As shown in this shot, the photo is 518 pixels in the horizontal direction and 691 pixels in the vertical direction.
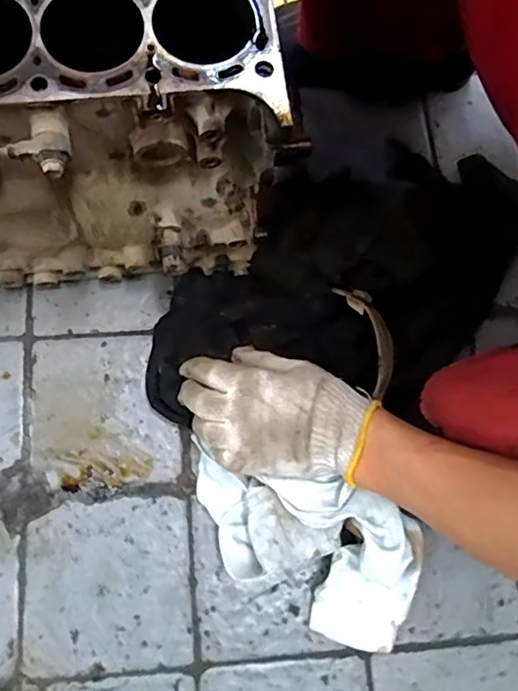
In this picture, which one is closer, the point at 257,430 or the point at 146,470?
the point at 257,430

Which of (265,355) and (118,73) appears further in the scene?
(265,355)

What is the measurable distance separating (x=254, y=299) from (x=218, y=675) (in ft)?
1.11

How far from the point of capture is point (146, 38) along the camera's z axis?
1.189 ft

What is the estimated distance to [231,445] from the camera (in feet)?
1.60

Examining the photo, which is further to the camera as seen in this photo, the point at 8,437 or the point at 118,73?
the point at 8,437

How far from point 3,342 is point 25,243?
0.363 ft

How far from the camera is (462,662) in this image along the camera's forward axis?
1.783ft

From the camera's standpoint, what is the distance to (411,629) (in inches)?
21.27

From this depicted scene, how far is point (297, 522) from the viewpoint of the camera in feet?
1.70

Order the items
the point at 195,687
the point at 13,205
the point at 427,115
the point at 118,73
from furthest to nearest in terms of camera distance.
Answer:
1. the point at 427,115
2. the point at 195,687
3. the point at 13,205
4. the point at 118,73

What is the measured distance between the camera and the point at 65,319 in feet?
1.85

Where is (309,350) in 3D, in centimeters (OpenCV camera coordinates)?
(4.8, 0.4, 55.4)

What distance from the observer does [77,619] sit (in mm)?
505

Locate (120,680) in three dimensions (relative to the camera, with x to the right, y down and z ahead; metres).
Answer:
(-0.123, 0.294, 0.502)

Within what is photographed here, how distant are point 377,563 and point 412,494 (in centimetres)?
9.6

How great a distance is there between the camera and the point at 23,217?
0.48 metres

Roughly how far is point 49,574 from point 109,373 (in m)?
0.19

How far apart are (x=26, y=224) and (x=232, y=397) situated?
244 millimetres

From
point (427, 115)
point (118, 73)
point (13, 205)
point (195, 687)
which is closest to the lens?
point (118, 73)

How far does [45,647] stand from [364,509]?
307mm

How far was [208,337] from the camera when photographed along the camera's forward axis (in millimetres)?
532

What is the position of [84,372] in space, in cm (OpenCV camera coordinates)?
(-17.8, 2.7, 55.6)
